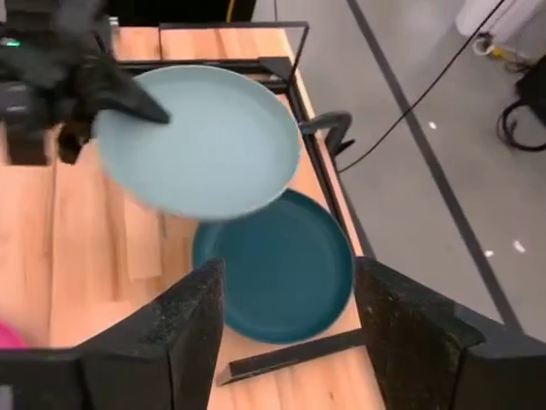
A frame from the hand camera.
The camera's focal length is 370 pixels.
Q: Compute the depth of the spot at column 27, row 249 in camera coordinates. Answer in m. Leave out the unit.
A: 0.5
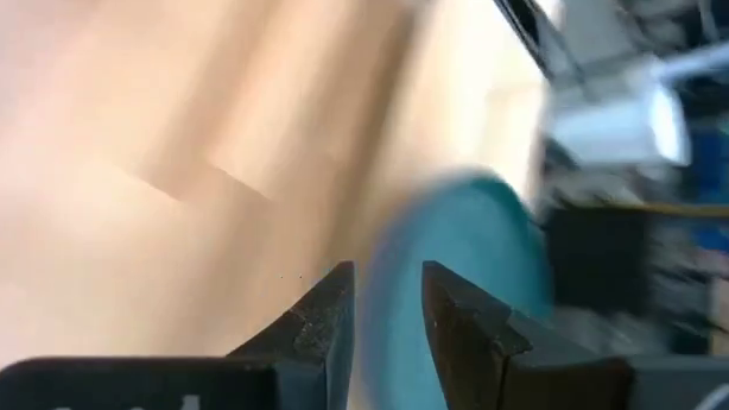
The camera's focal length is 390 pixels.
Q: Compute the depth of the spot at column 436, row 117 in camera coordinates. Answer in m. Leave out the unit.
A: 0.3
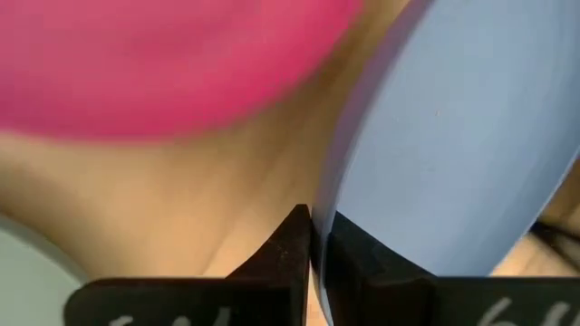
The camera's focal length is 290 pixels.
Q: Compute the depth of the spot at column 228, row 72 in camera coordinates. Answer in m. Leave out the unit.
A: 0.1
